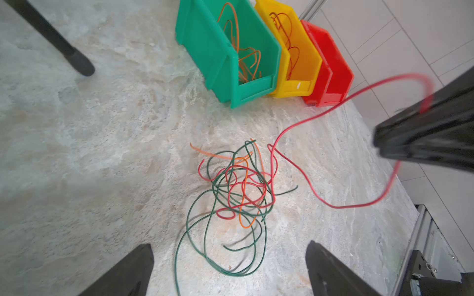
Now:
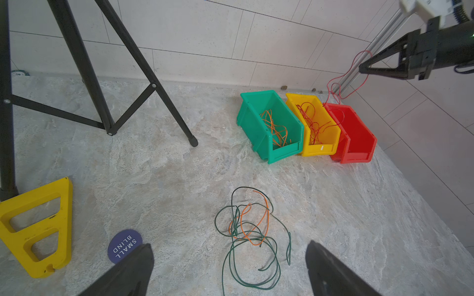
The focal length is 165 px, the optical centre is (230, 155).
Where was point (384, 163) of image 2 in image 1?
[348, 107]
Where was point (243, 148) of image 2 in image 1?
[190, 83]
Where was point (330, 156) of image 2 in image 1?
[303, 98]
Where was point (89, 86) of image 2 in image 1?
out of view
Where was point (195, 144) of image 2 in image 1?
[88, 71]
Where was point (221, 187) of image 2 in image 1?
[153, 153]
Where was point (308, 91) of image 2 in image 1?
hidden
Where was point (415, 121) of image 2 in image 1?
[384, 59]
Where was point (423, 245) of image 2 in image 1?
[378, 188]
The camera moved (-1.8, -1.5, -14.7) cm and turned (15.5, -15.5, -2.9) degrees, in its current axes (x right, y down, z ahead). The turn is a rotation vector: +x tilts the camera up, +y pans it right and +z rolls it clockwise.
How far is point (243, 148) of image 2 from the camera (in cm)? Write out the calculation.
Same point in image 1: (190, 83)
Lens distortion: small, but non-square pixels can throw off triangulation
Depth by eye ≈ 43.6 cm
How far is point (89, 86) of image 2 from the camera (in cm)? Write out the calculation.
Same point in image 1: out of view, so can't triangulate
Depth by eye ≈ 26.2 cm
